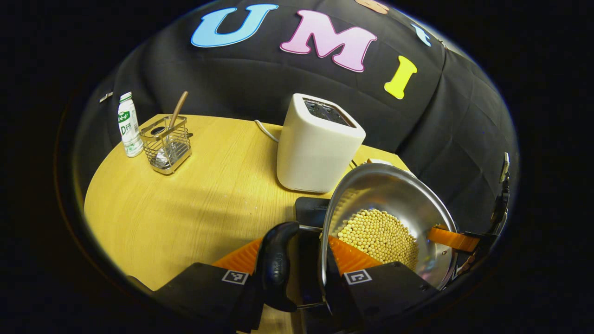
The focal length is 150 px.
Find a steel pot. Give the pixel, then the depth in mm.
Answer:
[394, 195], 220 mm

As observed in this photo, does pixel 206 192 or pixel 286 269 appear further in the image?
pixel 206 192

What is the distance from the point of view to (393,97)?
1.805 ft

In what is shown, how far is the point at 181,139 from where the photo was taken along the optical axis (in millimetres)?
247

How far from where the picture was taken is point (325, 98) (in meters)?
0.561

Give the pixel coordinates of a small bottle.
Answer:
[129,125]

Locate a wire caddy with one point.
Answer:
(166,144)

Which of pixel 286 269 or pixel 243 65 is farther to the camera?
pixel 243 65

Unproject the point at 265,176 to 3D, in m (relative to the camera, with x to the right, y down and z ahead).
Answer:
(-0.068, 0.015, 0.319)

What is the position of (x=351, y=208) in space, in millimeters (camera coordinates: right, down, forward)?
(81, 63, 201)

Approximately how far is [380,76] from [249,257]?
799 mm

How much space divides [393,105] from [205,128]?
2.813 feet

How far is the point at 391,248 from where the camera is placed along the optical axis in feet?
0.530

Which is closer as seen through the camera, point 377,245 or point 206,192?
point 377,245

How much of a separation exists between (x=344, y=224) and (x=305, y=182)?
0.386 feet

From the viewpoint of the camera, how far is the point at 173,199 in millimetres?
201

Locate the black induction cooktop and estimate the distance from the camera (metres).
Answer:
(310, 211), 0.194 metres

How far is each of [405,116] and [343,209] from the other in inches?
32.97

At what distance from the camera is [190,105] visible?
0.468 meters

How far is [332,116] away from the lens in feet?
0.856

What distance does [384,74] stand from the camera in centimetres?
46.0

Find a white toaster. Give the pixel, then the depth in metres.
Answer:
(317, 144), 0.216 metres
